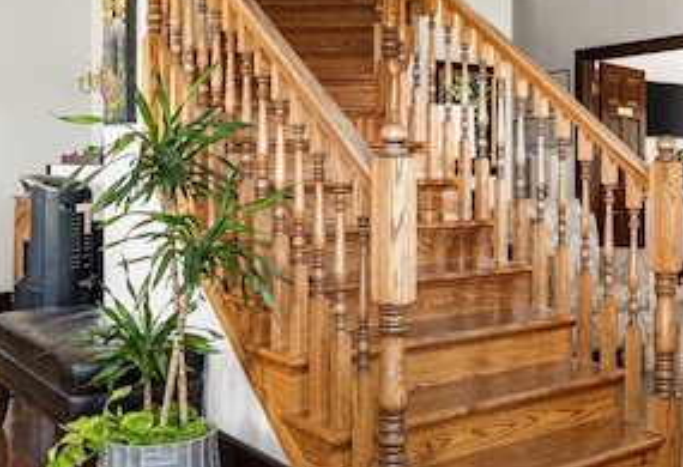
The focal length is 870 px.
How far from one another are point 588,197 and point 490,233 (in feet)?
2.31

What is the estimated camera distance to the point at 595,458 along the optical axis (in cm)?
280

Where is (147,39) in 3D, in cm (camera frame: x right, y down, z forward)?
(-77, -79, 367)

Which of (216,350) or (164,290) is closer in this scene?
(216,350)

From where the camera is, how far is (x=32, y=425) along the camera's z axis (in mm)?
4192

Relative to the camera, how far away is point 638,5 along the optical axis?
20.0 ft

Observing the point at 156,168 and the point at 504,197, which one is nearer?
the point at 156,168

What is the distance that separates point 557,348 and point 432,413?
2.64ft

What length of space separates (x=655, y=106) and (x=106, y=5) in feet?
22.7

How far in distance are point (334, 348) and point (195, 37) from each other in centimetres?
160

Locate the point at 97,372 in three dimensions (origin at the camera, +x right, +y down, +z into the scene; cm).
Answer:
(-83, 47, 322)

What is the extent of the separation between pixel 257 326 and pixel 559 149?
1289mm

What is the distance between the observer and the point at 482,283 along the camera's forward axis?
3524 millimetres

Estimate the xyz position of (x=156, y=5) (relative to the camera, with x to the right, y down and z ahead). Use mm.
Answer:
(-726, -920, 3615)

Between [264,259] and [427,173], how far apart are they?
1.58 meters

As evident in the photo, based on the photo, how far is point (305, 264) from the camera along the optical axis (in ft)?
9.14

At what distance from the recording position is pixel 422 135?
4.09 meters

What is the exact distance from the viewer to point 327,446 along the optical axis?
8.69 feet

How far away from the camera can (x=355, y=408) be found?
8.41 feet

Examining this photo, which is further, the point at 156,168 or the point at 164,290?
the point at 164,290

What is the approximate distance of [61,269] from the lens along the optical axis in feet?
18.0
